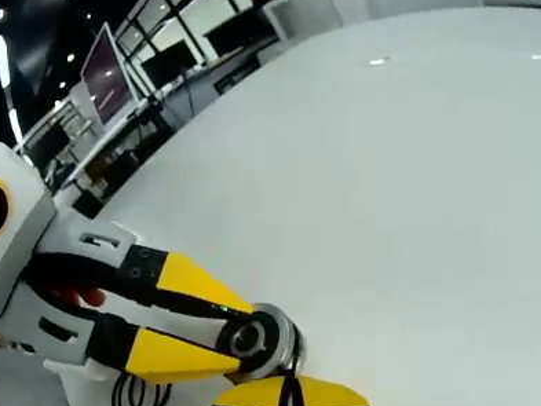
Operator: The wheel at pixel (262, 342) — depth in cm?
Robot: 11.6 centimeters
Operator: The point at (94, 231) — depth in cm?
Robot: 13.6 centimeters
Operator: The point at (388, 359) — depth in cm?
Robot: 10.2 centimeters
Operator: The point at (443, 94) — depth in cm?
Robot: 24.3 centimeters
